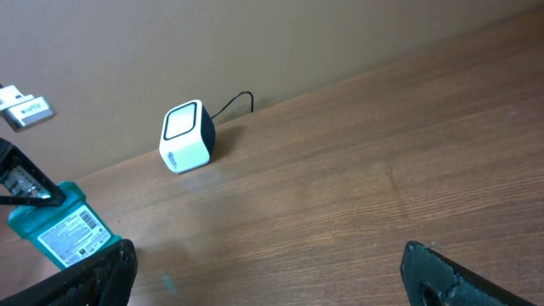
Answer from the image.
Is the blue mouthwash bottle @ (53, 219) beyond where the jaws end up after a 0.3 m advance along their pointing direction?
1: No 2: Yes
Answer: 1
teleop check: sideways distance from claw to the blue mouthwash bottle @ (53, 219)?
1: right: 0.25 m 2: left: 0.25 m
Answer: 2
